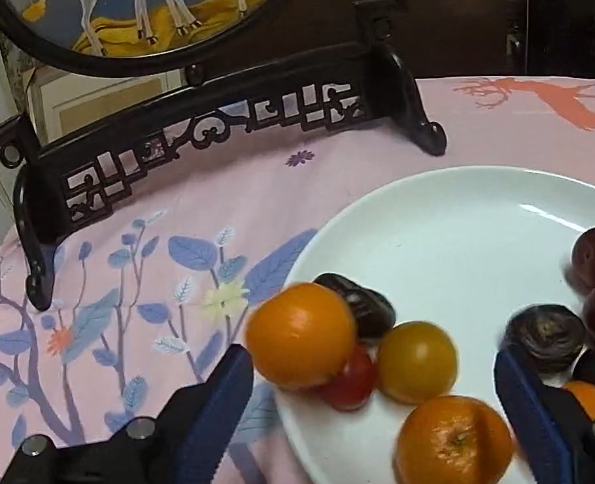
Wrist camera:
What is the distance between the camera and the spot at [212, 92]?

around 32.0cm

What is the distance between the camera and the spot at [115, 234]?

around 32.5cm

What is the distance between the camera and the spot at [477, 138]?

around 35.3cm

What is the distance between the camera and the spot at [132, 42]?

around 27.0cm

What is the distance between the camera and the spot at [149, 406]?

around 20.2cm

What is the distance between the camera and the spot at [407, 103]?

around 34.4cm

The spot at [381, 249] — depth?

around 23.8cm

